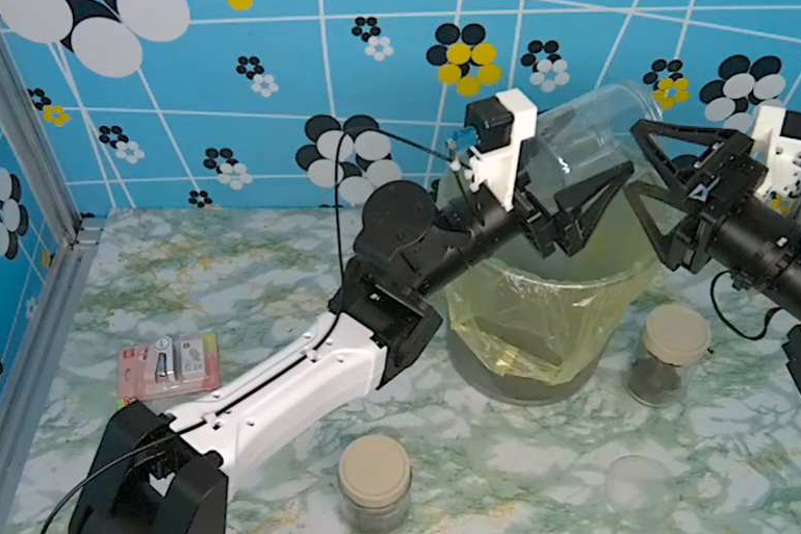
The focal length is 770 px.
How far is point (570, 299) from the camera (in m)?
0.792
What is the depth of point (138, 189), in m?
1.225
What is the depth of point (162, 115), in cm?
112.0
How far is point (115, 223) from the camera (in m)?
1.239
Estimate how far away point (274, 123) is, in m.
1.129
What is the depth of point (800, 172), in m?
0.623
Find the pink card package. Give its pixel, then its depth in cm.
(172, 365), 103.0 cm
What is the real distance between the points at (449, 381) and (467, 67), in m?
0.436
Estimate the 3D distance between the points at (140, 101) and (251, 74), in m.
0.167
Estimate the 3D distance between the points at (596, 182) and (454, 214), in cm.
11.7
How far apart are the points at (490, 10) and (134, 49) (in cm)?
47.8
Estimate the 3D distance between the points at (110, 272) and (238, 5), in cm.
45.1
